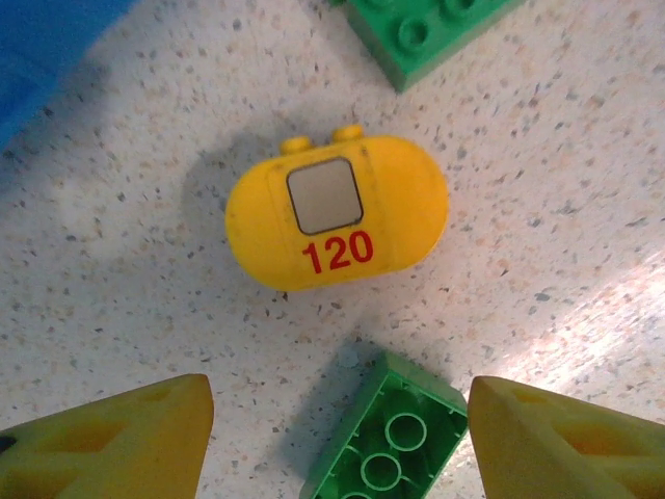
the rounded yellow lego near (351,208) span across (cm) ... 4
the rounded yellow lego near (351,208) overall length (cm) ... 6
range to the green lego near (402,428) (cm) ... 13
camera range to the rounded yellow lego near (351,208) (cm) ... 11
